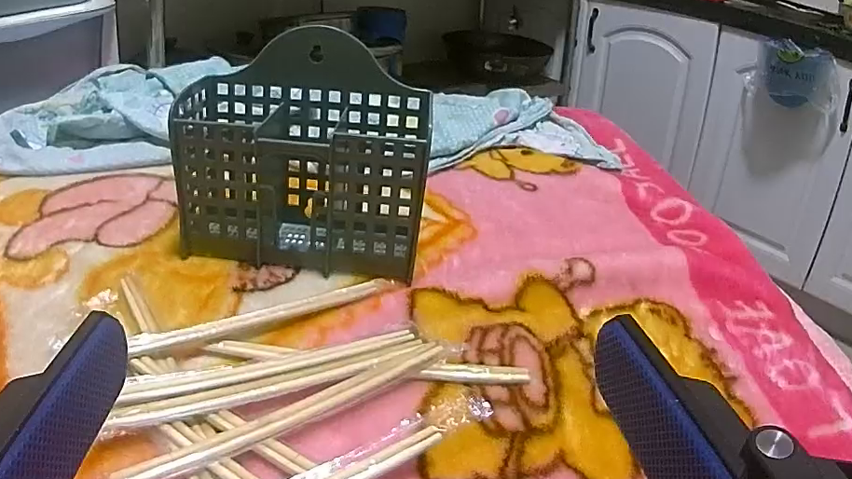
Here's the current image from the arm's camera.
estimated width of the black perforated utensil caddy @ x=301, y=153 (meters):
0.174
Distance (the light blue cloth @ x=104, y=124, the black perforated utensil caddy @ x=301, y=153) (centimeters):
32.9
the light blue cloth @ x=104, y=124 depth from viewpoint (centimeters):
58.5
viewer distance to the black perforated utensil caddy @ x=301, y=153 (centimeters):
36.6
